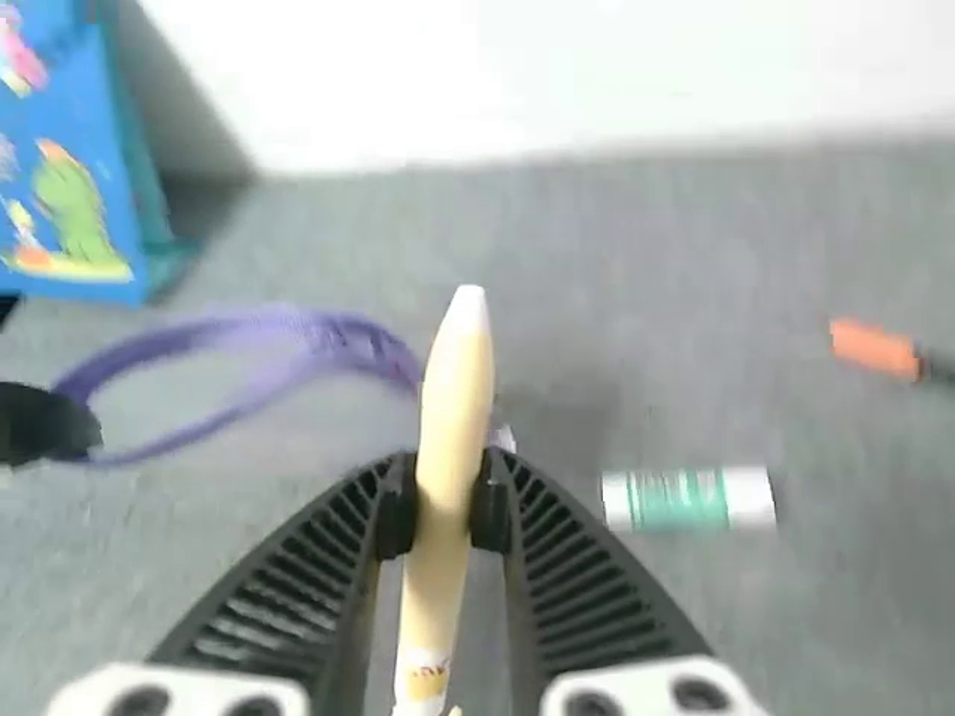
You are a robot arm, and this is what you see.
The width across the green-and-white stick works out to 1.2 in.
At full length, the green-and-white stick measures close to 3.3 in.
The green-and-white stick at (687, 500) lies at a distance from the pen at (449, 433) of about 10.5 in.
